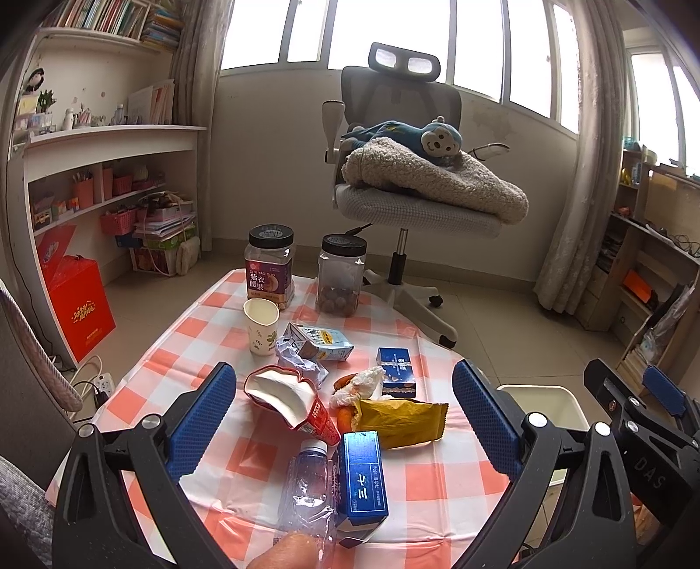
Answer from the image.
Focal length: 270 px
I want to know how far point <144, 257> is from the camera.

That's 116.9cm.

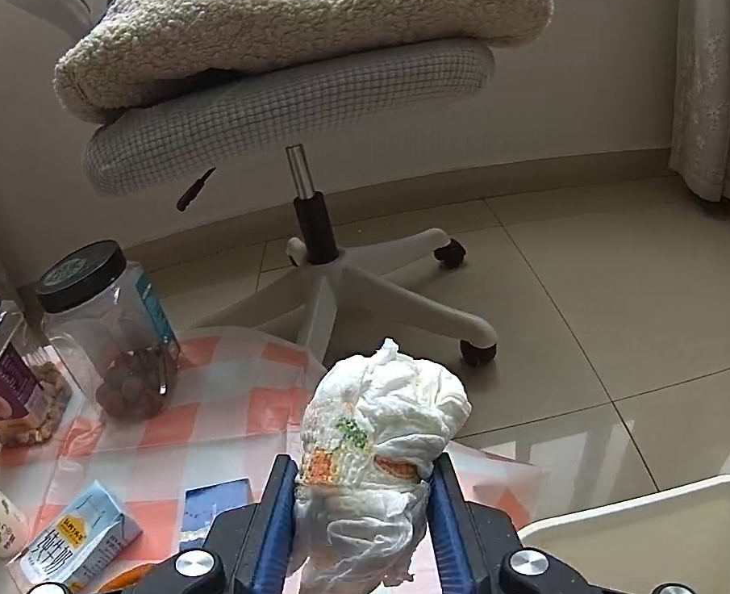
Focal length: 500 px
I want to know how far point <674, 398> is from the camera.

That's 66.1cm.

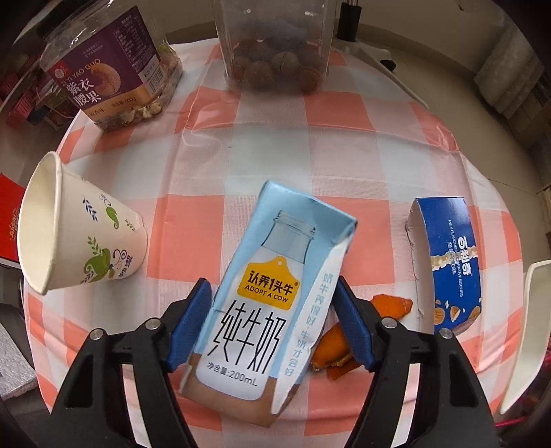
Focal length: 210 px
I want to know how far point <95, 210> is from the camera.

That's 7.9cm.

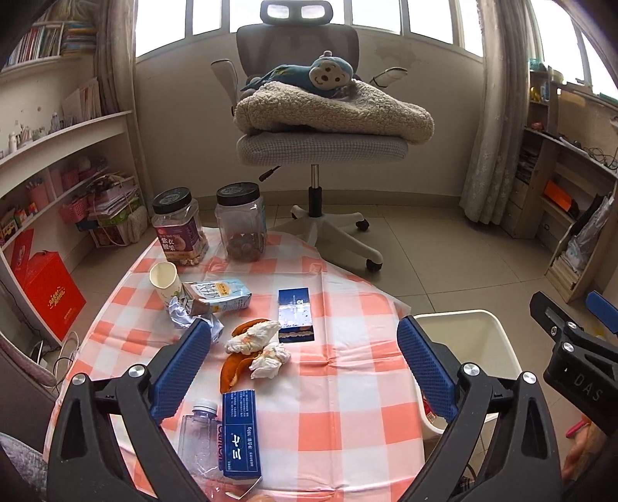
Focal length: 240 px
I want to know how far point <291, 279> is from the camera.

That's 48.2cm.

